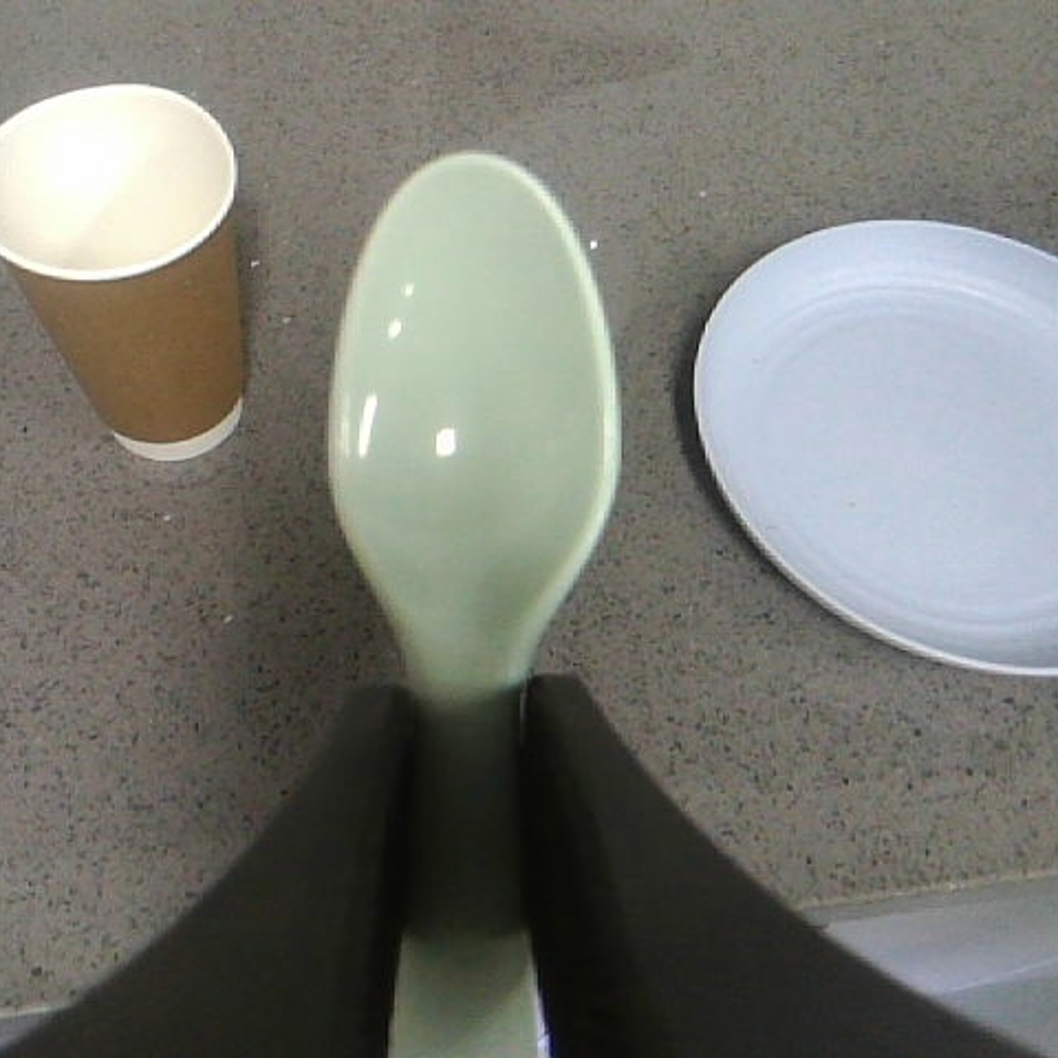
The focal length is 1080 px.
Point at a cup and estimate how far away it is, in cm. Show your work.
Position in the image: (100, 192)
Edge pixels: (46, 99), (241, 393)
Size in pixels = √((241 − 46)² + (393 − 99)²) = 353 px
Actual size ≈ 12.7 cm
Distance = focal length × actual size ÷ size in pixels = 1080 × 12.7 ÷ 353 = 38.9 cm
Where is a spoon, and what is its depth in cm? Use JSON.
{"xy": [472, 408], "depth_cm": 12.5}
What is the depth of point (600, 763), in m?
0.096
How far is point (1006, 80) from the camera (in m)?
0.605
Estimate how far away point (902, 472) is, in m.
0.457
